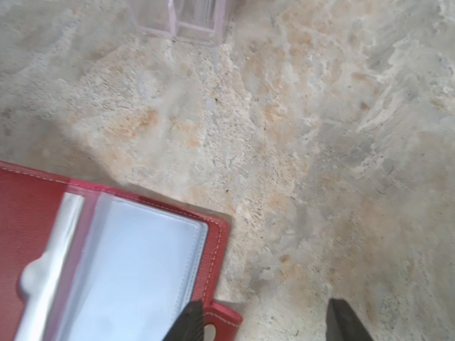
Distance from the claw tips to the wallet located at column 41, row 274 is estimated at 5.8 inches.
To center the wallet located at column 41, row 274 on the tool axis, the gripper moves 4.9 inches left and 1.9 inches down.
